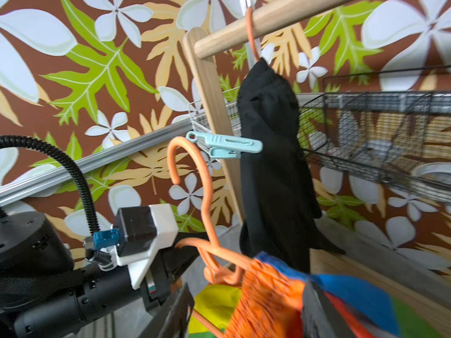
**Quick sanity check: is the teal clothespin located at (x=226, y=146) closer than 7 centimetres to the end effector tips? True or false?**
false

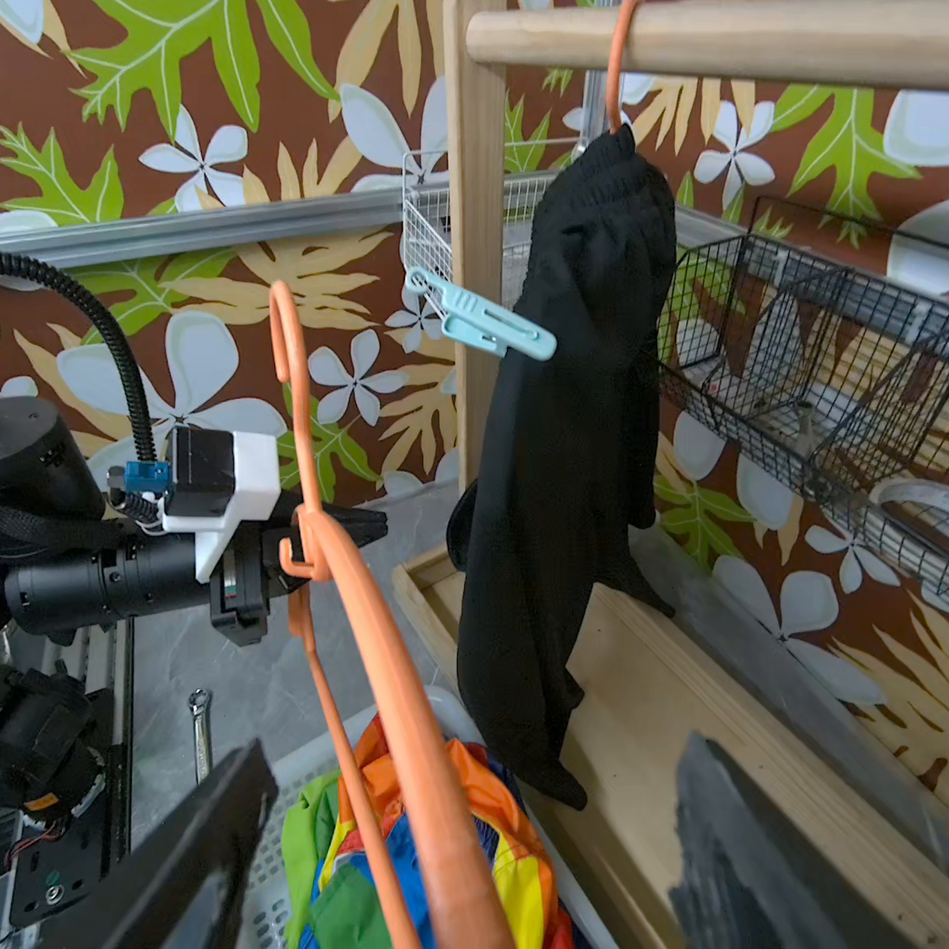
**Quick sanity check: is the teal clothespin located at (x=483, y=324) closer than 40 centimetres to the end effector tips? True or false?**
true

